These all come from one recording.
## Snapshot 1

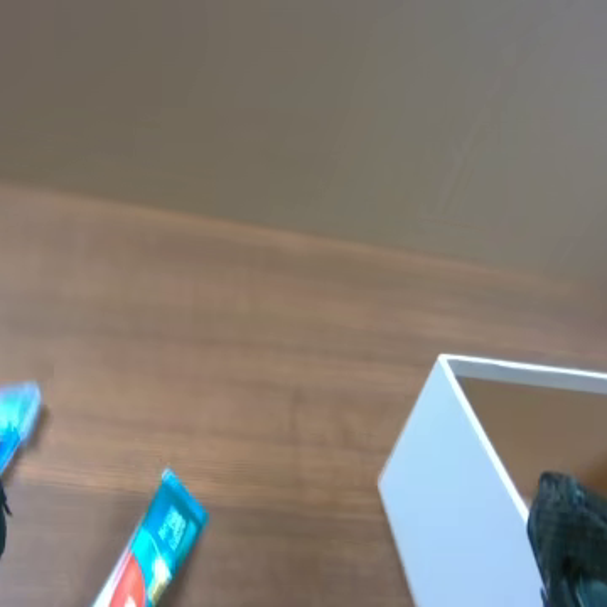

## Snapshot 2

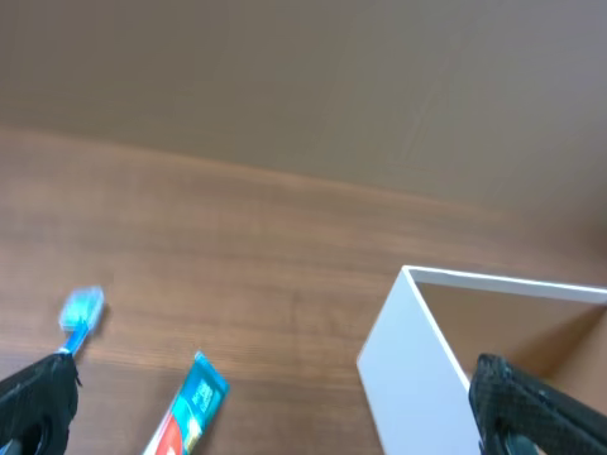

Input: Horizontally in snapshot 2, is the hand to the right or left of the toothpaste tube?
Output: right
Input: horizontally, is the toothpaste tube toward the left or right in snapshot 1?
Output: left
